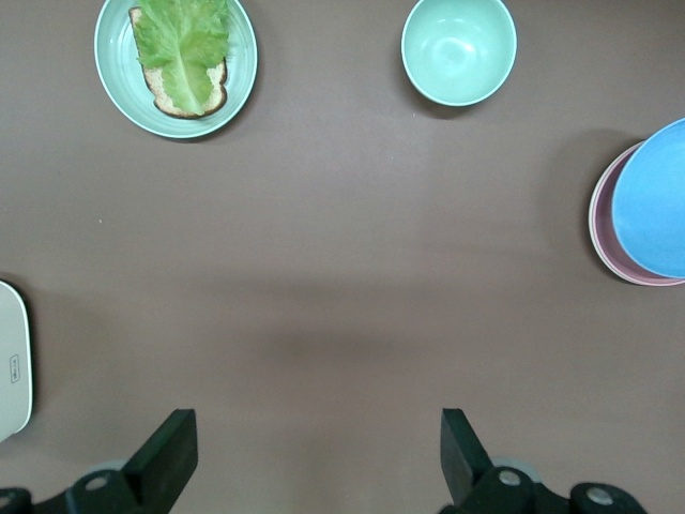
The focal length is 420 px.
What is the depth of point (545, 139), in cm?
54.5
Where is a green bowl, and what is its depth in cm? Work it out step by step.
Position in the image: (457, 42)
Endpoints: (401, 53), (515, 53)
Size in pixels = 515 - 401 = 114 px
True size ≈ 13.5 cm
Distance = focal length * true size / size in pixels = 420 * 13.5 / 114 = 49.7 cm
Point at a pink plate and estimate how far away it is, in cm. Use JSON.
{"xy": [612, 254], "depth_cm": 54.7}
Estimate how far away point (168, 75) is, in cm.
49.9
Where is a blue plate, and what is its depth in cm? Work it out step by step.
Position in the image: (648, 203)
Endpoints: (648, 138), (648, 270)
Size in pixels = 270 - 138 = 132 px
True size ≈ 17.0 cm
Distance = focal length * true size / size in pixels = 420 * 17.0 / 132 = 54.1 cm
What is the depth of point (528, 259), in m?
0.570
